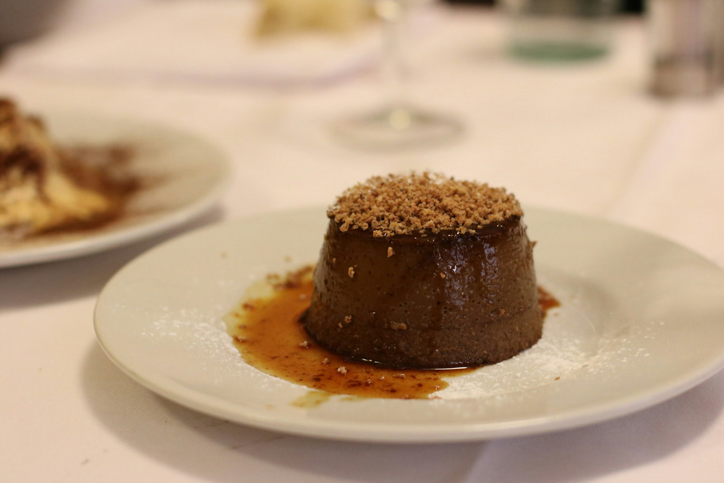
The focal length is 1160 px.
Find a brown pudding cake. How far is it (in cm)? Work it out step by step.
Location: (425, 275)
Edge pixels: (314, 273), (534, 277)
Size in the image = sqrt((534 - 314)^2 + (277 - 273)^2) = 220 px
Real size ≈ 6.7 cm
Depth = focal length * real size / size in the image = 1160 * 6.7 / 220 = 35.3 cm
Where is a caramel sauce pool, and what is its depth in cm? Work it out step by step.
Location: (318, 364)
Edge pixels: (229, 329), (472, 370)
Size in the image = sqrt((472 - 229)^2 + (370 - 329)^2) = 246 px
Real size ≈ 7.5 cm
Depth = focal length * real size / size in the image = 1160 * 7.5 / 246 = 35.4 cm
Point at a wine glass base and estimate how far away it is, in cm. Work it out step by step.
Location: (397, 128)
Edge pixels: (332, 130), (461, 127)
Size in the image = sqrt((461 - 332)^2 + (130 - 127)^2) = 129 px
Real size ≈ 7.0 cm
Depth = focal length * real size / size in the image = 1160 * 7.0 / 129 = 62.9 cm
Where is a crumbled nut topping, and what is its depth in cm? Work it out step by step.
Location: (420, 205)
Edge pixels: (328, 209), (518, 203)
Size in the image = sqrt((518 - 328)^2 + (209 - 203)^2) = 190 px
Real size ≈ 5.9 cm
Depth = focal length * real size / size in the image = 1160 * 5.9 / 190 = 36.0 cm
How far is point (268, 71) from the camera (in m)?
0.729
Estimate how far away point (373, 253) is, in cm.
35.3
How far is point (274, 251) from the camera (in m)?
0.414
